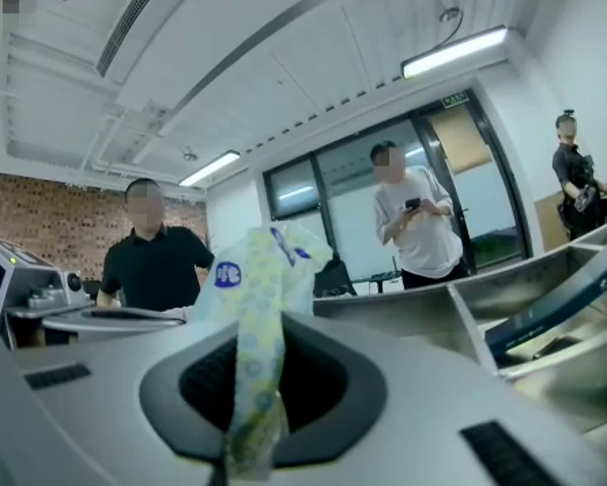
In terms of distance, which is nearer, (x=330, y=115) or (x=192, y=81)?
(x=192, y=81)

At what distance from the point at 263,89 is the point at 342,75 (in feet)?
3.014

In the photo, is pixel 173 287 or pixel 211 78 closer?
pixel 173 287

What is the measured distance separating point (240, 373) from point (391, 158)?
1.342 meters

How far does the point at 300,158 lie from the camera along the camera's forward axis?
10.001ft

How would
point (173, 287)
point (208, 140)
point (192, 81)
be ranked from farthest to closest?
point (208, 140)
point (192, 81)
point (173, 287)

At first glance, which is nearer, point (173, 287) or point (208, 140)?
point (173, 287)

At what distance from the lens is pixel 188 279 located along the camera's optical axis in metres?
0.848

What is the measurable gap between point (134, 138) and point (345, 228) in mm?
3039

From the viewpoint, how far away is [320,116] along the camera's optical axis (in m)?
2.483

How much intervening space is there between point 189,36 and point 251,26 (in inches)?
15.21

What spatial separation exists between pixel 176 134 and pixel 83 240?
1885mm

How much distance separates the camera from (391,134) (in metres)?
2.525

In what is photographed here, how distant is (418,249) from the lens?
1197mm

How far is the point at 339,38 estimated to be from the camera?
1.330m

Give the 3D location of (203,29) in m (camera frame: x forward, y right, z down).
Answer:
(0.698, -0.547, -1.227)

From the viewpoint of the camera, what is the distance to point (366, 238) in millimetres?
2758

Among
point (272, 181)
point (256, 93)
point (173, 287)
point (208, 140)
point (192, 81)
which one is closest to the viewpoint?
point (173, 287)

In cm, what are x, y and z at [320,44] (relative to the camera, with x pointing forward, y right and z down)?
(135.7, 23.1, -178.8)

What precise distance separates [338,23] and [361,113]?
1.243m

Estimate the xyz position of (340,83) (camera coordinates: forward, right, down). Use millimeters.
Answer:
(1961, 505, -1825)

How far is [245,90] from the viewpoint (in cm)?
171.4

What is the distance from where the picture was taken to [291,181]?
3.139 metres
